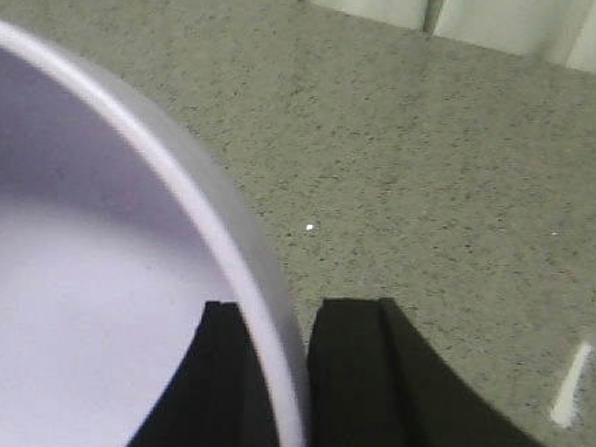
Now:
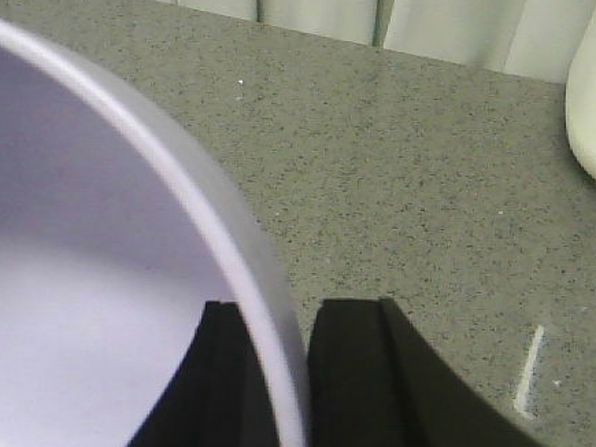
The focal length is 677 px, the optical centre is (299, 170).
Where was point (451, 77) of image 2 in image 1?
[506, 70]
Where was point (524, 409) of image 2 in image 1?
out of view
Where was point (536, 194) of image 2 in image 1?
[594, 213]
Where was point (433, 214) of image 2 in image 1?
[479, 233]
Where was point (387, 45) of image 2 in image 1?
[438, 32]
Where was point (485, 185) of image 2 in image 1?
[538, 201]
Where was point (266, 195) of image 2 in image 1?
[299, 203]
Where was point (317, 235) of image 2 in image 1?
[351, 252]
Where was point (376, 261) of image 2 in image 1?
[414, 285]
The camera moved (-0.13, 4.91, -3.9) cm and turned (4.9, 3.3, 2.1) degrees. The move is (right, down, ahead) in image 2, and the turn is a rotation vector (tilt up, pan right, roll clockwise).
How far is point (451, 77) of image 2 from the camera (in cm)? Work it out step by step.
Same point in image 1: (506, 70)
Lens distortion: small
Corrected for the turn = (506, 70) rotated by (-4.9, -3.3, -2.1) degrees = (460, 123)
Disparity in y = 123 - 77 = 46 px
Pixels from centre = 123 - 170 = -47 px
Depth = (focal length * move down - pixels from centre * move ahead) / disparity = (677 * 4.91 - (-47) * (-3.9)) / 46 = (3324.07 - 183.3) / 46 = 3140.77 / 46 = 68.3 cm
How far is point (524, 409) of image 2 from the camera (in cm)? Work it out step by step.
Same point in image 1: out of view, so can't triangulate
Depth by eye ~ 41.9 cm
